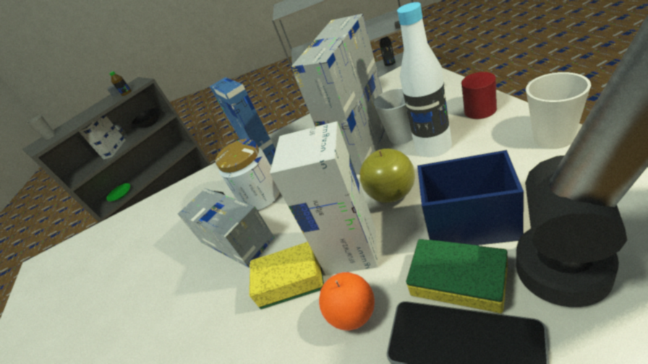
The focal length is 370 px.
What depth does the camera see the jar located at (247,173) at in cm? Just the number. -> 59.6
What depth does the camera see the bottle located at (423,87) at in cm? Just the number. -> 52.5
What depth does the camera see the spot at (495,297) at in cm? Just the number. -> 37.3
